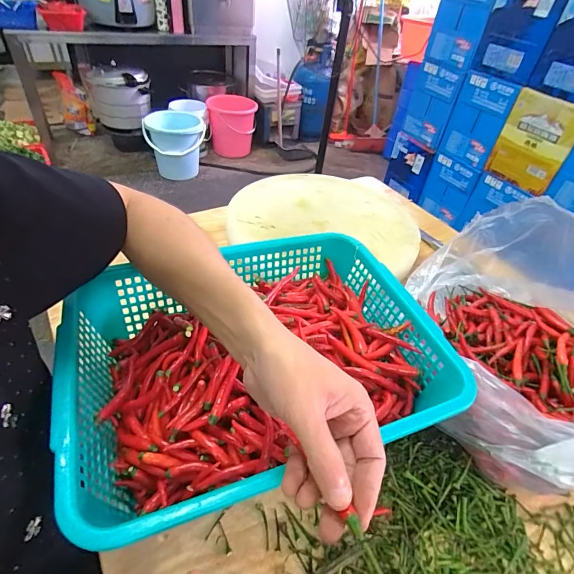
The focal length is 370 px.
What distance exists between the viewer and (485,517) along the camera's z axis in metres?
0.371

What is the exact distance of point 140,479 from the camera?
0.340 meters

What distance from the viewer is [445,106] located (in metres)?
1.416

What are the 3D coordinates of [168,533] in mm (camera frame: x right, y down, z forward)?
(-114, 237, 351)

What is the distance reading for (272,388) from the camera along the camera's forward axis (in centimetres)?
26.3

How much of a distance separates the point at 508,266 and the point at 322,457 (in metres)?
0.450

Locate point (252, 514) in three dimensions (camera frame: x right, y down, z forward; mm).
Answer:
(-34, 229, 368)

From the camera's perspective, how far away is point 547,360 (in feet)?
1.506

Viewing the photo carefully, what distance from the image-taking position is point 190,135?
224.0cm

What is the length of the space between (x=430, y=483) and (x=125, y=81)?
2.630m

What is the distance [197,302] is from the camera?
0.338 meters

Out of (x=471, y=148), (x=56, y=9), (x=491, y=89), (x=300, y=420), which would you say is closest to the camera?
(x=300, y=420)

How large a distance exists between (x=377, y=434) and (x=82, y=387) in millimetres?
272

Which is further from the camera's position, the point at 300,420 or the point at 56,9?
the point at 56,9

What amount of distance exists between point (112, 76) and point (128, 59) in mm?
195

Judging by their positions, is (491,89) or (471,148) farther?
(471,148)

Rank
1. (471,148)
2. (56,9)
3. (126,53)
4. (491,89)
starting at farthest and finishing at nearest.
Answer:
(126,53), (56,9), (471,148), (491,89)

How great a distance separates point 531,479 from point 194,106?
2.714 meters

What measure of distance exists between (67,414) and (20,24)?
2.429m

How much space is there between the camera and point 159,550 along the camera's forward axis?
340mm

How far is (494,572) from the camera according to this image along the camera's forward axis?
0.345m

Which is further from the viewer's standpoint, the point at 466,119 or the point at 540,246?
the point at 466,119

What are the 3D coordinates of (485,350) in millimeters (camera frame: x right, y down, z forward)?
(266, 86, 490)
